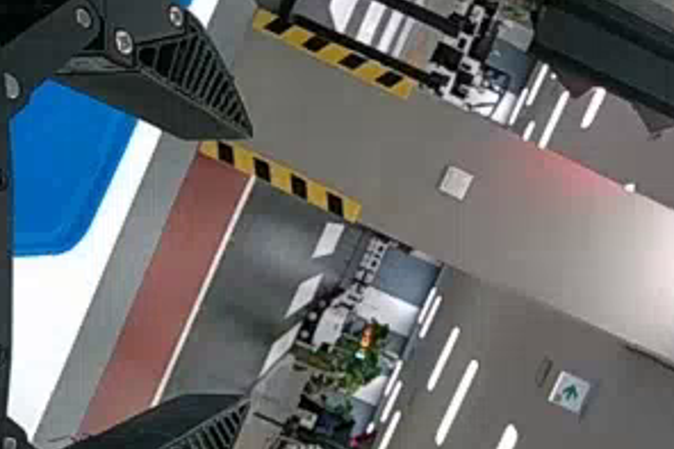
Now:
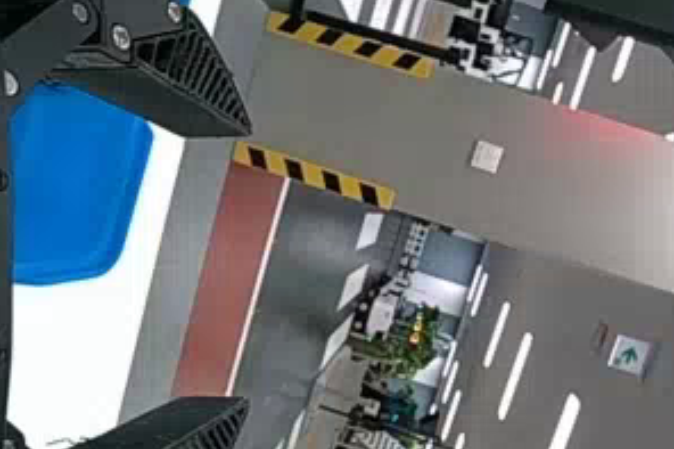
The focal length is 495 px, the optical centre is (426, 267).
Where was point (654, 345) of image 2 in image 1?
[594, 385]
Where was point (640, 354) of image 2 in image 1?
[581, 392]
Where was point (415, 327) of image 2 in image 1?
[362, 342]
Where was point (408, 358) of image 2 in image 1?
[352, 374]
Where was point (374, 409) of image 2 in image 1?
[310, 421]
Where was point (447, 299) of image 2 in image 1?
[397, 318]
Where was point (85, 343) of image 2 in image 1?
[25, 324]
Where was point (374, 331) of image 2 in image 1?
[320, 342]
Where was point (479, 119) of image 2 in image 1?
[451, 146]
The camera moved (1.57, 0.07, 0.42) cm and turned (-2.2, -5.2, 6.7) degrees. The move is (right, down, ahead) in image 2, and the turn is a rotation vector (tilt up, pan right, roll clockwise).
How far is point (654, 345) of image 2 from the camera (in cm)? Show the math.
Match in image 1: (594, 385)
Lens distortion: small
Corrected for the turn = (594, 385) rotated by (2.2, 5.2, -6.7) degrees = (656, 346)
Disparity in x = 656 - 654 = 2 px, too small to triangulate
Depth ~ 332.5 cm
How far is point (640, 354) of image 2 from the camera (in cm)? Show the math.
Match in image 1: (581, 392)
Lens distortion: small
Corrected for the turn = (581, 392) rotated by (2.2, 5.2, -6.7) degrees = (643, 354)
Disparity in x = 643 - 640 = 3 px, too small to triangulate
Depth ~ 326.4 cm
